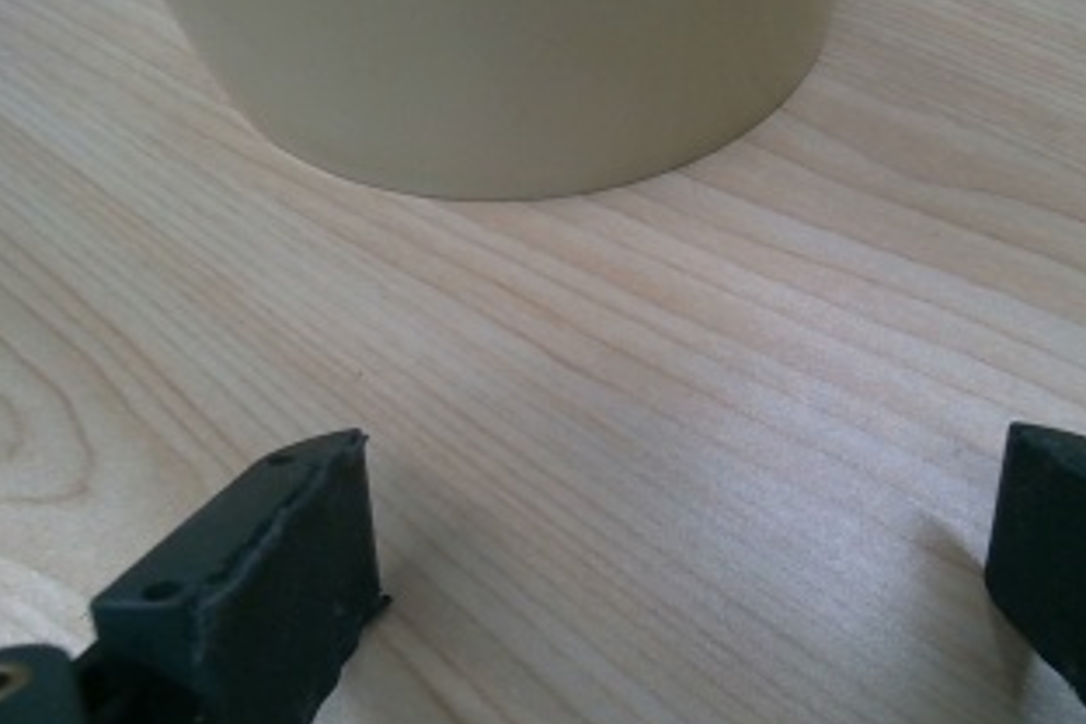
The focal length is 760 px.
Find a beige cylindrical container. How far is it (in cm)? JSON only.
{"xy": [464, 95], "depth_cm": 11.4}
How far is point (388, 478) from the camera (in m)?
0.109
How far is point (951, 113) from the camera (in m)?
0.145
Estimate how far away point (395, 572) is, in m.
0.102
